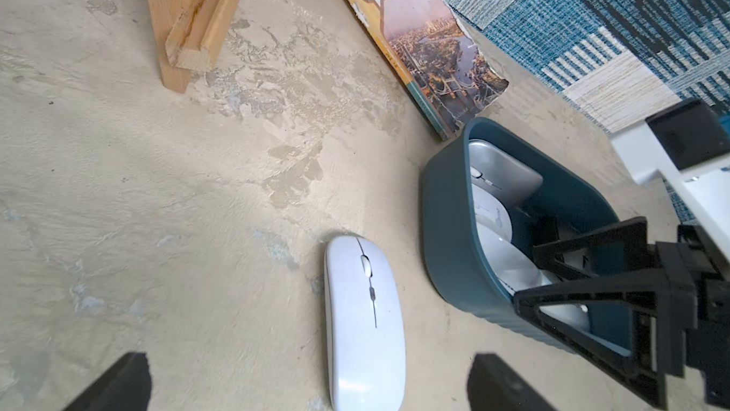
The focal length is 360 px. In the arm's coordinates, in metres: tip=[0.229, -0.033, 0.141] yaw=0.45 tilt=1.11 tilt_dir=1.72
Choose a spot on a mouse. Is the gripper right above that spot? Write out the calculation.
Mouse: pixel (361, 297)
Where the gripper would land: (191, 386)
Offset right in the picture ≈ 0.092 m
Offset up in the picture ≈ 0.048 m
Picture right, in the arm's axes = (cos(yaw), sin(yaw)) = (cos(0.45), sin(0.45)) = (0.900, 0.435)
Picture up, in the arm's axes = (-sin(yaw), cos(yaw)) = (-0.435, 0.900)
Move = offset right × picture right + offset up × picture up = 0.092 × (0.900, 0.435) + 0.048 × (-0.435, 0.900) = (0.062, 0.083) m
New position = tip + move = (0.229, -0.033) + (0.062, 0.083) = (0.291, 0.050) m
Length of the move = √(0.062² + 0.083²) = 0.104 m
Lined up (within 0.02 m)? 0.104 ≥ 0.02, so no
